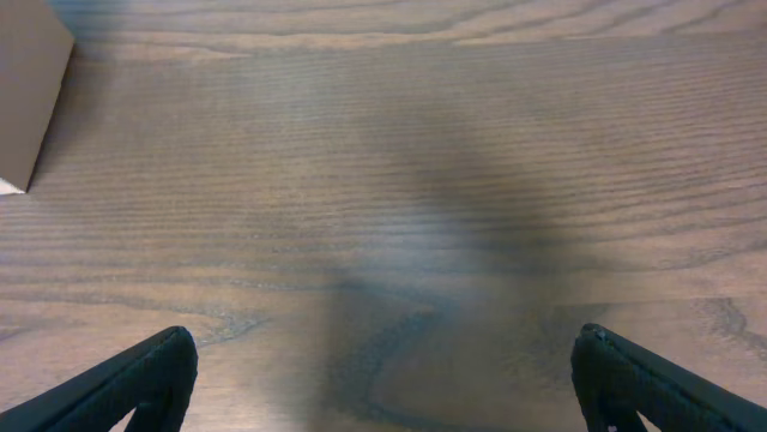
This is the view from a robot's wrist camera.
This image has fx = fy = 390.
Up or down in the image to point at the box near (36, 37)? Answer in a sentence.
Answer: To face the box near (36, 37) head-on, the arm should shift in its camera frame up.
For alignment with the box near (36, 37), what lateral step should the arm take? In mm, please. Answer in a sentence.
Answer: The TCP must translate sideways to align with the box near (36, 37), by 214 millimeters to the left.
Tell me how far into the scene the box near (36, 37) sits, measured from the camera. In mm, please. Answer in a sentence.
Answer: Along the camera's viewing axis, the box near (36, 37) is 239 millimeters out.
